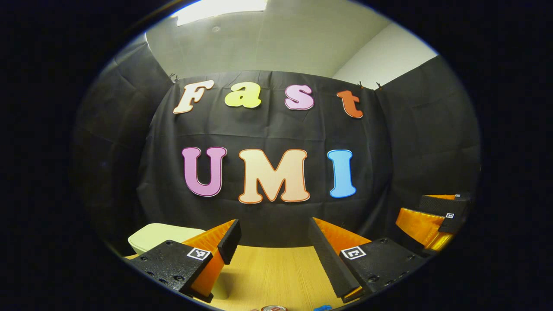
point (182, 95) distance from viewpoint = 72.3 cm
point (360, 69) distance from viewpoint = 108.7 cm
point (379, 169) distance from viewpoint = 63.5 cm
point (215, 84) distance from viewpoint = 75.5 cm
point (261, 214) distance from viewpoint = 63.0 cm
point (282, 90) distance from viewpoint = 76.7 cm
